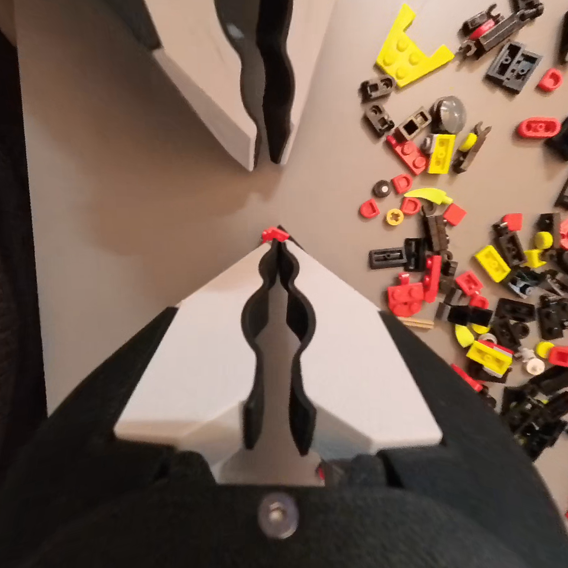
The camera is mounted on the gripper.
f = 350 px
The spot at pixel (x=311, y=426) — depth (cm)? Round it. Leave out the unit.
7
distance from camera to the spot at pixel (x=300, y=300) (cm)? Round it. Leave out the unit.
10
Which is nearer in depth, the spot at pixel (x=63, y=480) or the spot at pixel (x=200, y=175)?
spot at pixel (x=63, y=480)
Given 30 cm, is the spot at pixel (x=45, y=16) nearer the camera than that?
Yep
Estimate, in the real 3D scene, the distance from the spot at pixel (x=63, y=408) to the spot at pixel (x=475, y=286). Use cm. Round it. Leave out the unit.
16
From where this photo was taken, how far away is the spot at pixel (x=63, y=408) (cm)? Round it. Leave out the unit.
7
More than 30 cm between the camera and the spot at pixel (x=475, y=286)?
Nope
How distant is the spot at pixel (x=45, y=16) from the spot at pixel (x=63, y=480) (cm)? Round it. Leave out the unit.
20
